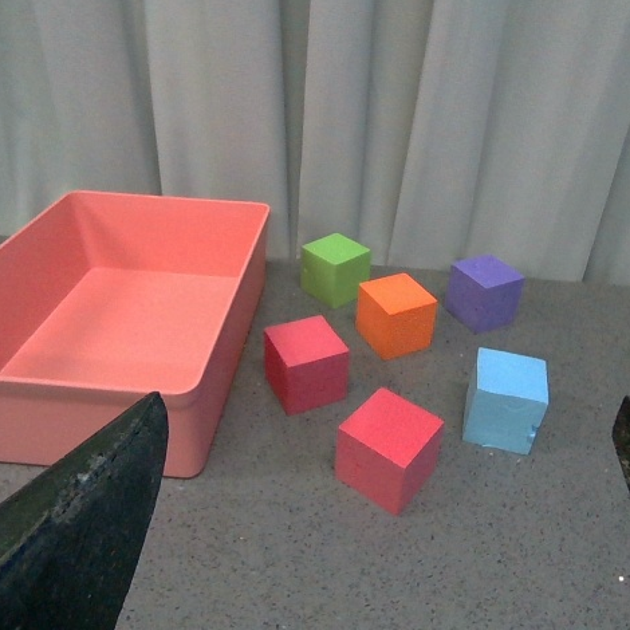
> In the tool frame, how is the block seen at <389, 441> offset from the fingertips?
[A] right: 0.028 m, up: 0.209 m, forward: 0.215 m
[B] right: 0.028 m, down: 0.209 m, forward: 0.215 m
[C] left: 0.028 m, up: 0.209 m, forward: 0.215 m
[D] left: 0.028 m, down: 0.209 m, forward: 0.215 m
B
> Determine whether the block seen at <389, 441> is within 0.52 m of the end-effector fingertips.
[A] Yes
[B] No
A
